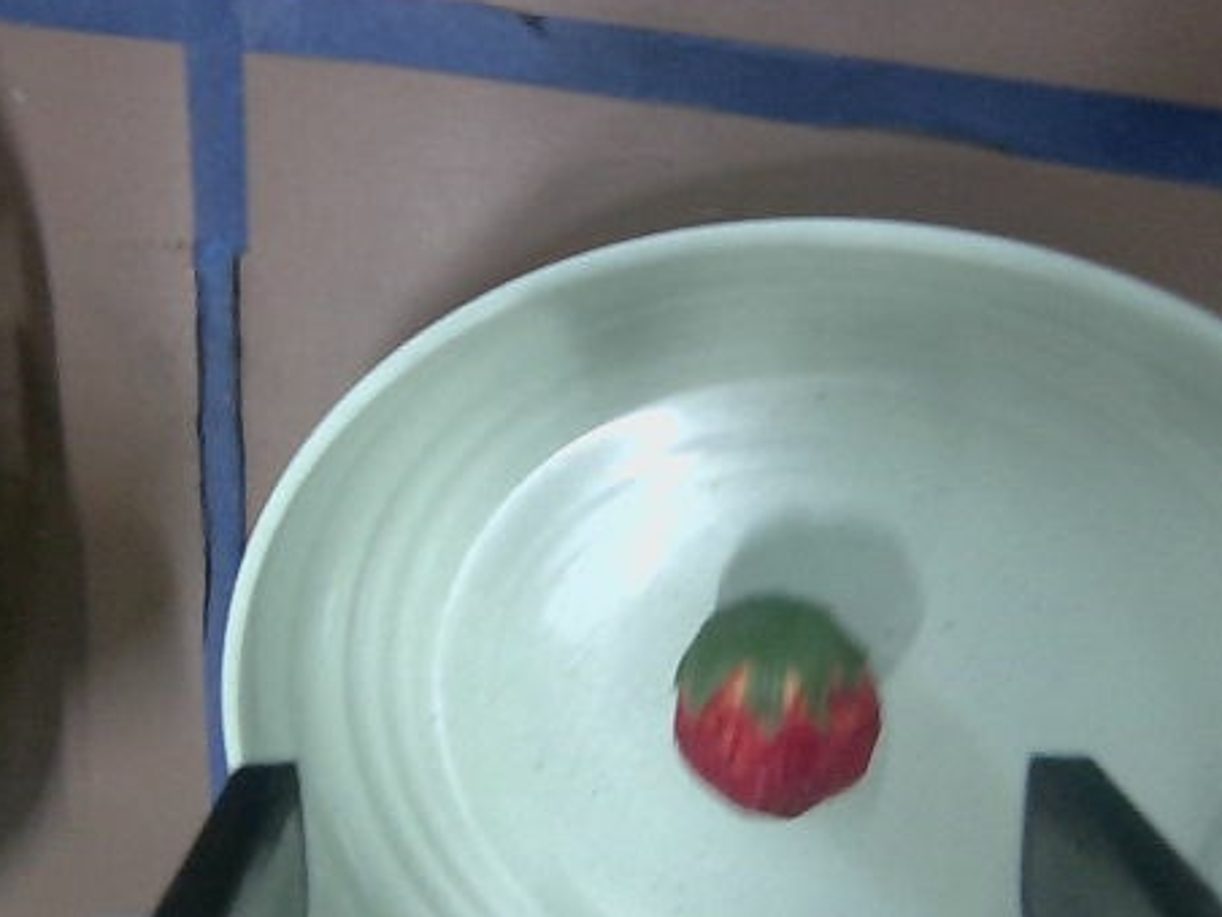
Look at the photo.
**Question:** Quick one: is the strawberry at x=774, y=683 under 80 mm wide?
**Answer:** yes

